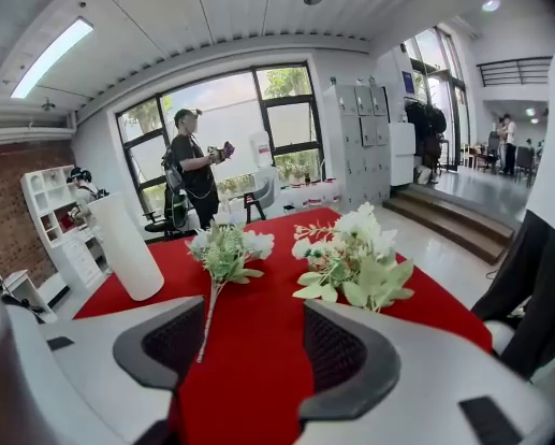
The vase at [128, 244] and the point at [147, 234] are 3.19 metres apart.
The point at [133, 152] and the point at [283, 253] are 3.53 metres apart.
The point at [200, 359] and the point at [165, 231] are 2.53 metres apart.
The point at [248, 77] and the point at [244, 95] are 0.33 metres apart.
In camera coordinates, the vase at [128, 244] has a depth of 0.24 metres.
